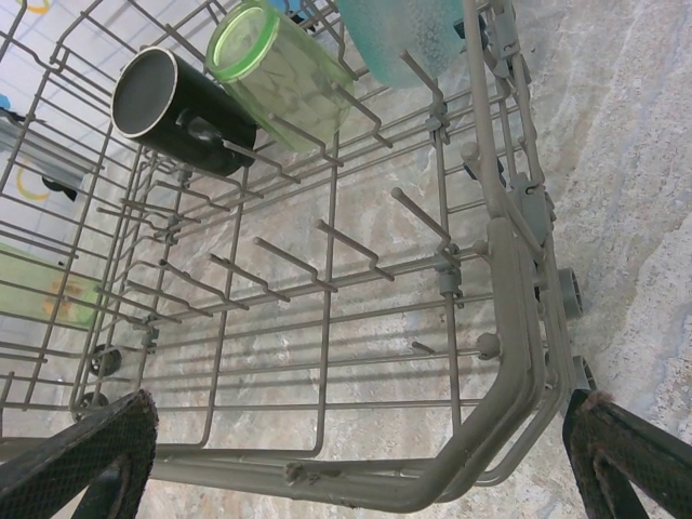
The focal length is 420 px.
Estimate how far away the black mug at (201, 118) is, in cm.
35.8
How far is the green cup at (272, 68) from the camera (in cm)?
31.6
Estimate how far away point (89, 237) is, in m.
0.67
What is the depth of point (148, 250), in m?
0.53
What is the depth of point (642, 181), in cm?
23.6
